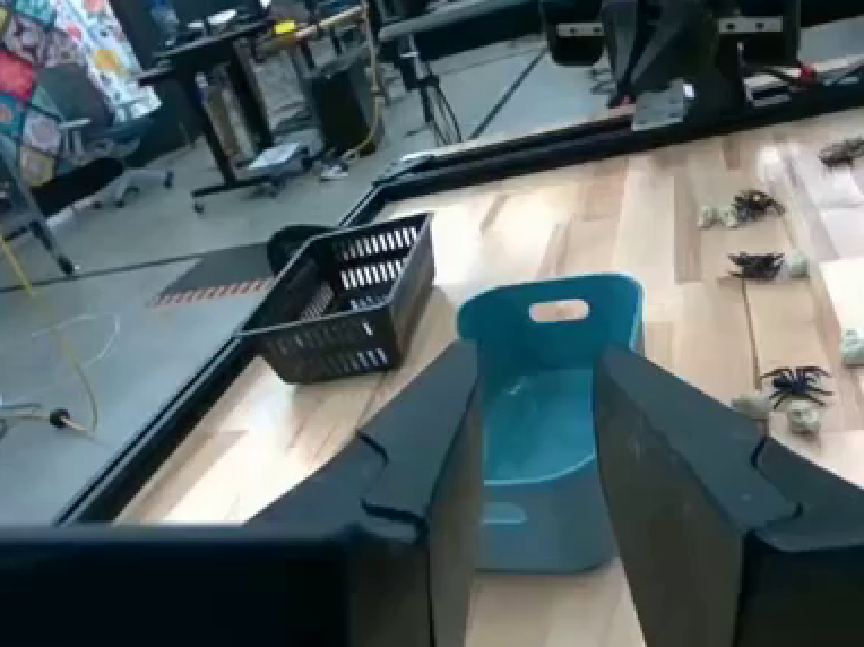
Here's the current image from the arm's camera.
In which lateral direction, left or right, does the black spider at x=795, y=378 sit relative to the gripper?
Right
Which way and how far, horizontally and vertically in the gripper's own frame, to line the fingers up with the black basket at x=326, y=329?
0.103 meters left, 0.151 meters down
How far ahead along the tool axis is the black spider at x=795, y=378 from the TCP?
Around 0.214 meters
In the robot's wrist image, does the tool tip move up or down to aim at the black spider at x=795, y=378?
Down
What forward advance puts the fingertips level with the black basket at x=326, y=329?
Around 0.320 meters
